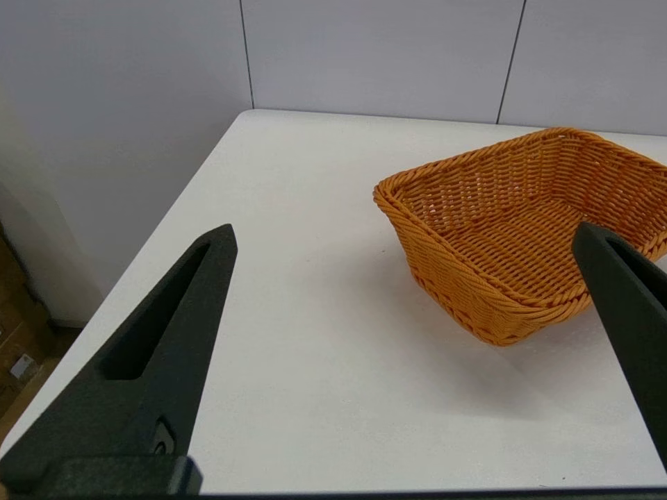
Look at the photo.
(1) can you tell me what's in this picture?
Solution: an empty orange-brown woven basket sits on a white table between two dark gripper fingers, with pale grey panels behind and some cardboard boxes on the floor to the left.
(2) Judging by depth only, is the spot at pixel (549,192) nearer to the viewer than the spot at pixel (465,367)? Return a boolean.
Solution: False
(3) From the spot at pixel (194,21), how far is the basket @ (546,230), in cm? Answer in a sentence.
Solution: The Euclidean distance from the spot at pixel (194,21) to the basket @ (546,230) measures 52.2 cm.
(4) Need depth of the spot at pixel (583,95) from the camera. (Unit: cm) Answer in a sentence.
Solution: Relative to the camera, the spot at pixel (583,95) sits at a depth of 62.7 cm.
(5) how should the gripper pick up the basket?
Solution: pinch it by the rim
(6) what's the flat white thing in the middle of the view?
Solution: it's a table top.
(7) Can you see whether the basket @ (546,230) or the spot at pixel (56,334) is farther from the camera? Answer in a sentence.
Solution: Of the basket @ (546,230) and the spot at pixel (56,334), the camera is farther from the spot at pixel (56,334).
